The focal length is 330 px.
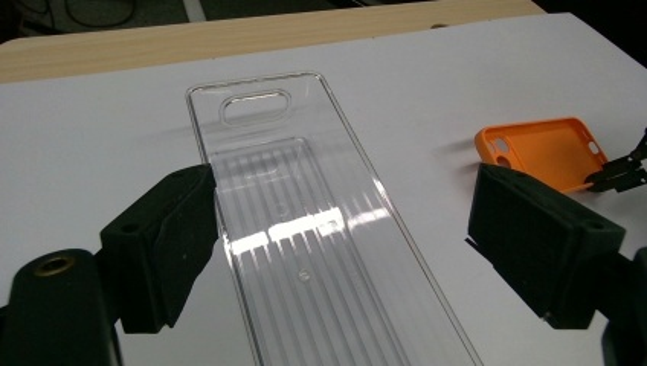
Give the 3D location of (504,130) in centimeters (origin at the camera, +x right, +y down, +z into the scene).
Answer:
(17.5, -5.1, 31.8)

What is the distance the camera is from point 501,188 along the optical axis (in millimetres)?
87

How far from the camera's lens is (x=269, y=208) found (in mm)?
264

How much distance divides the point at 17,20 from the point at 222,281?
1.530 metres

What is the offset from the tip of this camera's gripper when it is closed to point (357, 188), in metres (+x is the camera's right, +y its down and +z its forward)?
(0.020, 0.003, 0.178)

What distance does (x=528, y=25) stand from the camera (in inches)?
19.69

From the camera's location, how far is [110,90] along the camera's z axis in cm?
30.4

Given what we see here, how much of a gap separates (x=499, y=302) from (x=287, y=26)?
0.393m

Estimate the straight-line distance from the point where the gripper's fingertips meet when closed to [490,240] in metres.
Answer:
0.044

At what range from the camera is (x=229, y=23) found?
41.8 cm

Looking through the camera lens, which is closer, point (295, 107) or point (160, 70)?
point (295, 107)

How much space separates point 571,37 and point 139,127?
60.6cm

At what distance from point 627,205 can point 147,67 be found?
0.503m

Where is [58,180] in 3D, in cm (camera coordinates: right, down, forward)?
(-20.0, -0.2, 24.8)

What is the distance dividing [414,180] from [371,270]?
0.326 ft

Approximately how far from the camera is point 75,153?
0.862 feet

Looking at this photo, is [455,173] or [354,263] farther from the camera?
[455,173]

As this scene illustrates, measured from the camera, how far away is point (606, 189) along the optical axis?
30.6 cm

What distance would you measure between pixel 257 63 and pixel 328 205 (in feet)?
0.607

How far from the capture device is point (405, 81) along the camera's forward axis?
0.380 m

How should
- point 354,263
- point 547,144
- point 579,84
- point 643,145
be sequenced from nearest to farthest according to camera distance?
point 354,263
point 643,145
point 547,144
point 579,84

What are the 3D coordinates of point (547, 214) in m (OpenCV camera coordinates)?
(0.050, 0.007, 0.073)

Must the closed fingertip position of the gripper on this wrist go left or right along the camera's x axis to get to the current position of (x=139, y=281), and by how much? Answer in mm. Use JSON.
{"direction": "left", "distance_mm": 46}

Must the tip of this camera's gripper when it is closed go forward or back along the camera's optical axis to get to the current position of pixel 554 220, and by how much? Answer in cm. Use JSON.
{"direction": "back", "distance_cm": 4.0}

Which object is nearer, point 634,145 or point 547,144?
point 547,144

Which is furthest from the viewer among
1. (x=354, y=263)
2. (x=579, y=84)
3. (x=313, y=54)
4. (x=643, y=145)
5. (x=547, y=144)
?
(x=579, y=84)

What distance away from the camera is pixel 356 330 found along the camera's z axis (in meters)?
0.225
